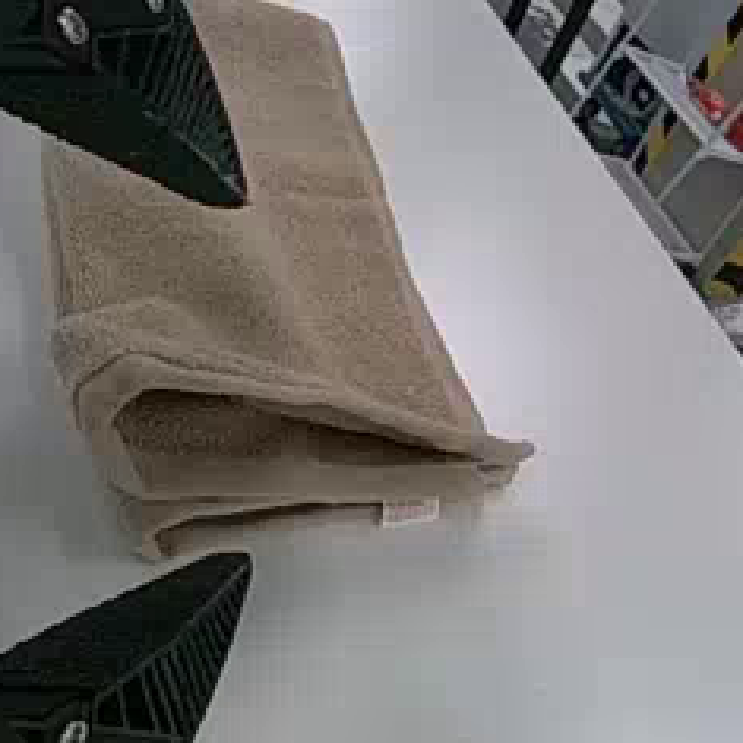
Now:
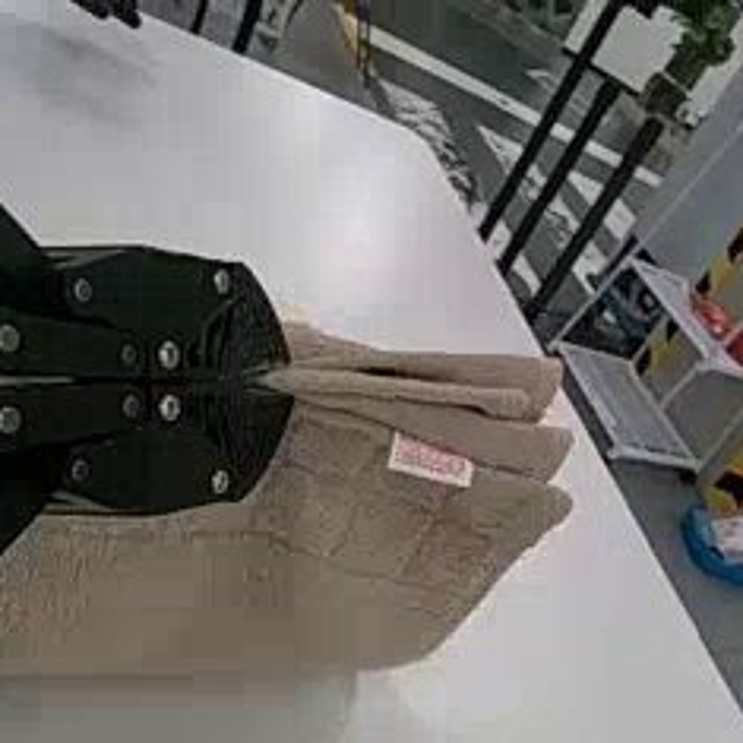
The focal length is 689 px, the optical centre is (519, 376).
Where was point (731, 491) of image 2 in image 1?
[730, 282]
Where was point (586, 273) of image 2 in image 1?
[576, 71]
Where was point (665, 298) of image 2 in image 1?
[662, 87]
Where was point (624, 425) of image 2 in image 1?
hidden
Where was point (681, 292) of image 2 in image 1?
[678, 80]
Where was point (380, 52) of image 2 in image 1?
out of view
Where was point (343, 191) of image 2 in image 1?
out of view
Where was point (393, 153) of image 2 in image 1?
out of view
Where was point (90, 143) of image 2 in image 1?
out of view
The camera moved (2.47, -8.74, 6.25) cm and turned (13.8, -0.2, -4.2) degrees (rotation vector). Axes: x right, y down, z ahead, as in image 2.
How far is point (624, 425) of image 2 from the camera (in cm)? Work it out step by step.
Match in image 1: hidden, so can't triangulate
Depth by eye ≈ 229.9 cm
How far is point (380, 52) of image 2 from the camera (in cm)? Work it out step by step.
Match in image 1: out of view, so can't triangulate
Depth by eye ≈ 487.0 cm
